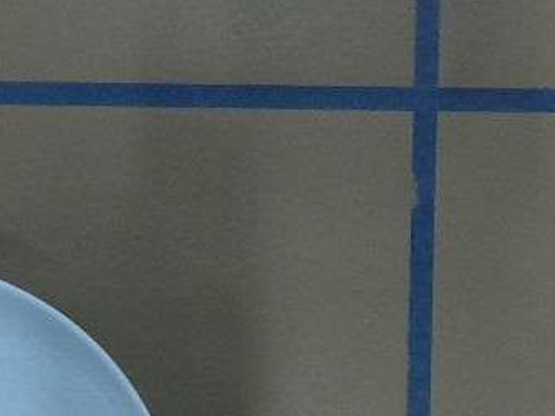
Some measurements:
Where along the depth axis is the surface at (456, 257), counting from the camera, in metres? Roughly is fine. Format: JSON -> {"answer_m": 0.32}
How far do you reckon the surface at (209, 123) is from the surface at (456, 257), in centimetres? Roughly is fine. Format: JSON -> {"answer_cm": 12}
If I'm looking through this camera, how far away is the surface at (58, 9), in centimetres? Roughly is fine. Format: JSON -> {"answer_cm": 33}
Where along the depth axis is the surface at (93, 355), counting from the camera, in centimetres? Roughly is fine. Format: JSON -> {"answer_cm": 30}
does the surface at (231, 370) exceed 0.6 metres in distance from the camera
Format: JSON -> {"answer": false}
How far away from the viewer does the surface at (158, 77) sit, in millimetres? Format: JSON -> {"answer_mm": 326}
